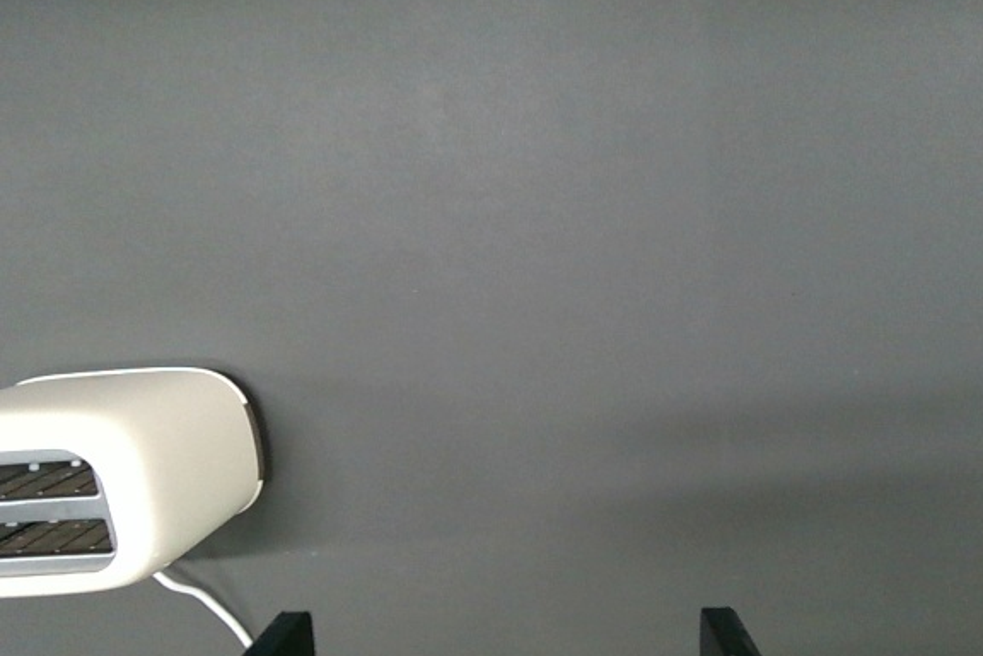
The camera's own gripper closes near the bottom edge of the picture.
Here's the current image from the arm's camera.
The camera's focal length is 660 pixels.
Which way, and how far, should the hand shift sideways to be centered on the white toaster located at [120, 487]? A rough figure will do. About 28 cm to the left.
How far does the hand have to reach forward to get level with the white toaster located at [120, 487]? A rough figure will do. It's 27 cm.
